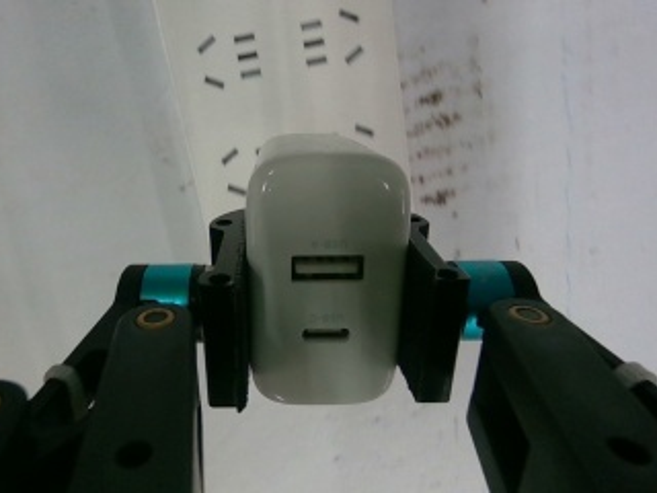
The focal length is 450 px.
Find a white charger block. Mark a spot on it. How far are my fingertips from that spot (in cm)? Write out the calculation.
Where the fingertips would meet: pixel (305, 272), depth ≈ 11.2 cm
White charger block: pixel (329, 190), depth ≈ 8.4 cm
Ahead = object depth − fingertip depth = 8.4 − 11.2 = -2.8 cm
Right of the fingertips ≈ 0.2 cm
Down from the fingertips ≈ -1.7 cm
Total distance = √(ahead² + right² + down²) = √((-2.8)² + 0.2² + (-1.7)²) = 3.3 cm
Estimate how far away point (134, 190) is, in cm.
20.8
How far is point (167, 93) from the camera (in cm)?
19.7
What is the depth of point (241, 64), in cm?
16.8
